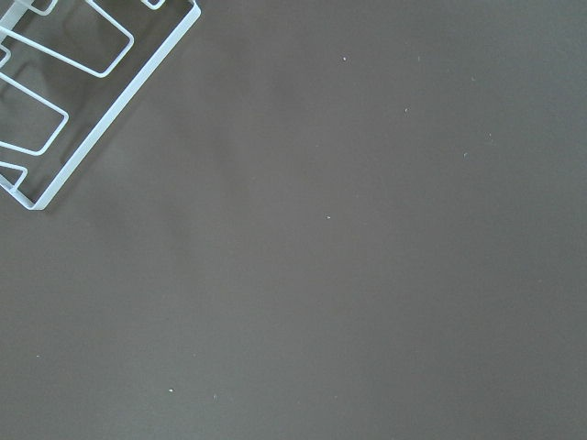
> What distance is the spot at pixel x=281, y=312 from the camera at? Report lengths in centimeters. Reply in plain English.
The estimated depth of the spot at pixel x=281, y=312 from the camera is 36.2 cm.
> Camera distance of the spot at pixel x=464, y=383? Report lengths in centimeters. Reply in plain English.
The distance from the camera to the spot at pixel x=464, y=383 is 35.0 cm.
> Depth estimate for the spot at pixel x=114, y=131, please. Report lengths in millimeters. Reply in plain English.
The camera is separated from the spot at pixel x=114, y=131 by 373 mm.
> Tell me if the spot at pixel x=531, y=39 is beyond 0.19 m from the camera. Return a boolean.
True
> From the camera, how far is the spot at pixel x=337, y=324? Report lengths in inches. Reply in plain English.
The spot at pixel x=337, y=324 appears at a camera distance of 14.1 in.
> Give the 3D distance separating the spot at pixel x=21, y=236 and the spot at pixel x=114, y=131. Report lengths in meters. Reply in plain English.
Between the spot at pixel x=21, y=236 and the spot at pixel x=114, y=131, the distance is 0.127 m.
